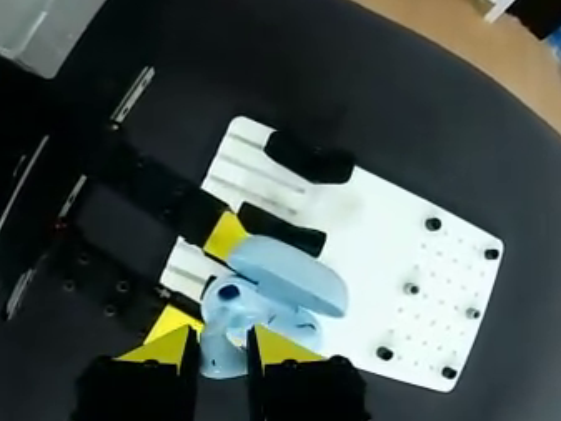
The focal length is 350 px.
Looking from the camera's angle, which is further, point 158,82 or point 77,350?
point 158,82

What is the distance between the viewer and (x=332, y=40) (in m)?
0.320

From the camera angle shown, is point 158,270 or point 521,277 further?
point 521,277

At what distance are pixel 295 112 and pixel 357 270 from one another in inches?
5.77

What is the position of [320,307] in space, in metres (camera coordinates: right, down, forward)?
(0.015, 0.035, 0.124)

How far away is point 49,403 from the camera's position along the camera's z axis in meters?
0.238

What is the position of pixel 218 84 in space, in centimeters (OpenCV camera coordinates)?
(-5.3, -11.4, 29.9)

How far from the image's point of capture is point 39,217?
0.116 metres

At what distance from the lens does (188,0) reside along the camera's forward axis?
0.307 meters

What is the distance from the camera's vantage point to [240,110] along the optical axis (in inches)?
11.76

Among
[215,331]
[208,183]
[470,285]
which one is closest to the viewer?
[215,331]

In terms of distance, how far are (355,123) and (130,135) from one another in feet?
0.662

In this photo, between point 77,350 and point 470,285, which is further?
point 470,285

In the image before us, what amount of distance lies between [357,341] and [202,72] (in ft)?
0.898

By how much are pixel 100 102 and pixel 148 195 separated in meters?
0.209

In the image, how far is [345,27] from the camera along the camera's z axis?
0.325m

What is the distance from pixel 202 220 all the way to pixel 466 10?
68.34 inches

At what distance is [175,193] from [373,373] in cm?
24.9

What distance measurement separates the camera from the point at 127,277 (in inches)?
5.04

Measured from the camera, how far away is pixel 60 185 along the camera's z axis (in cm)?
12.0

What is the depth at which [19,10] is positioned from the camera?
0.939 feet

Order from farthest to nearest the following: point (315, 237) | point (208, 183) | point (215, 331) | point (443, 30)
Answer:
point (443, 30) → point (208, 183) → point (315, 237) → point (215, 331)

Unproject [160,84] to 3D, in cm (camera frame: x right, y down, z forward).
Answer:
(-10.7, -11.6, 29.2)
